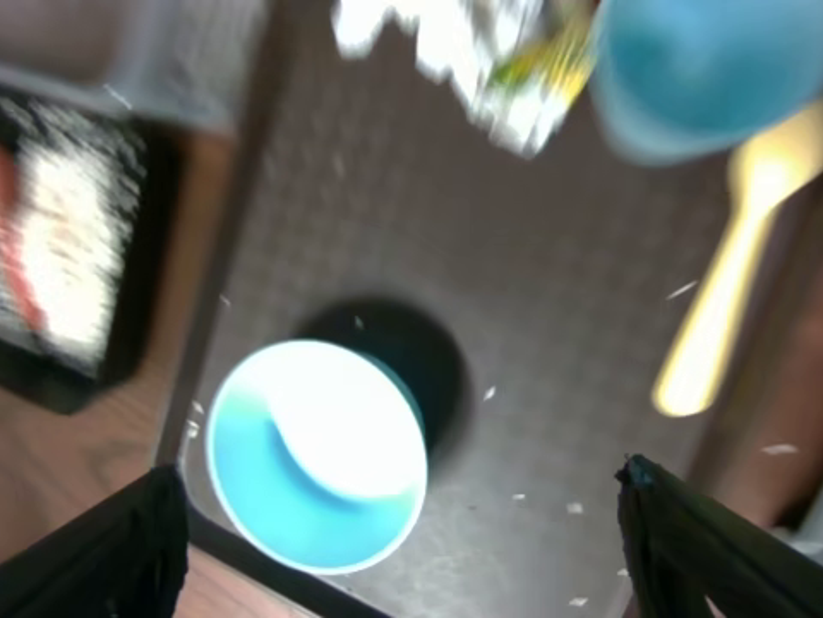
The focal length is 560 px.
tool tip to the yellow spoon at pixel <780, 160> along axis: 7.2 in
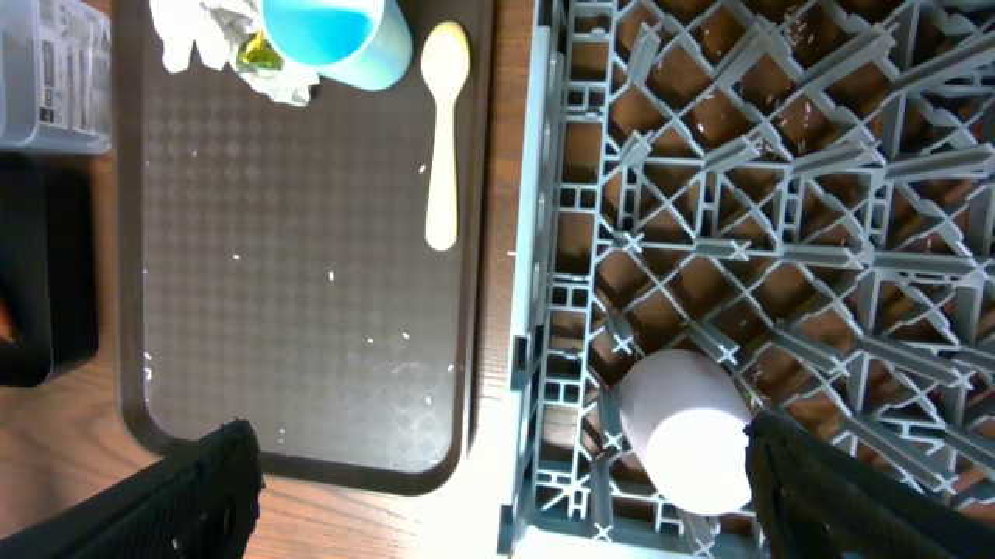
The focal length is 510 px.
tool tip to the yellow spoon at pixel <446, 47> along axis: 12.3 in
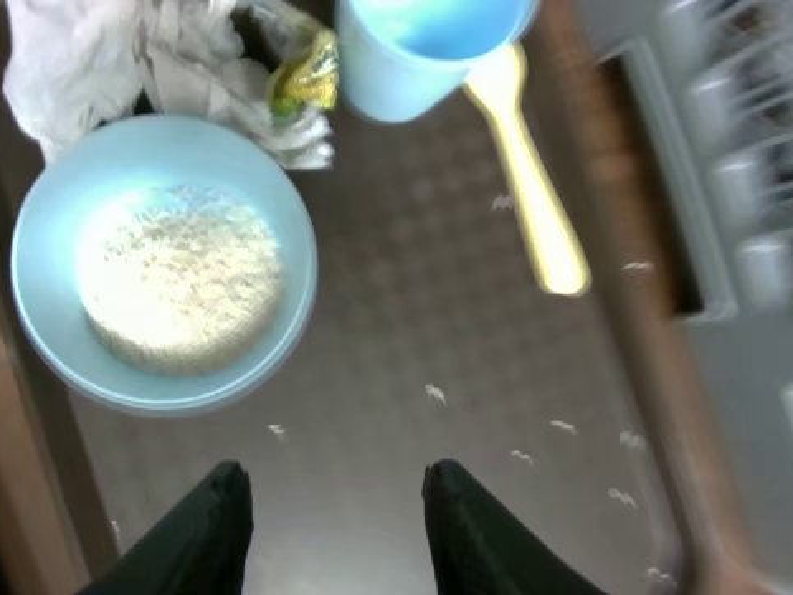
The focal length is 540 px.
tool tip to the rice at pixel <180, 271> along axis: 6.4 in
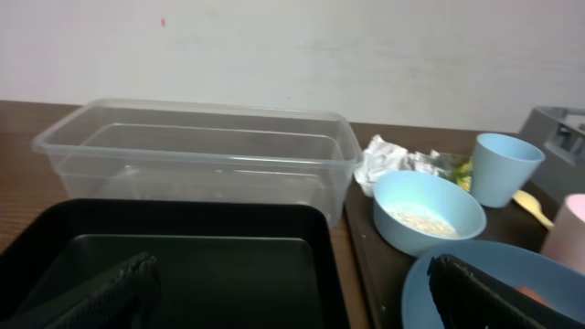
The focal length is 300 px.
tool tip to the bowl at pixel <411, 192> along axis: 10.0 in
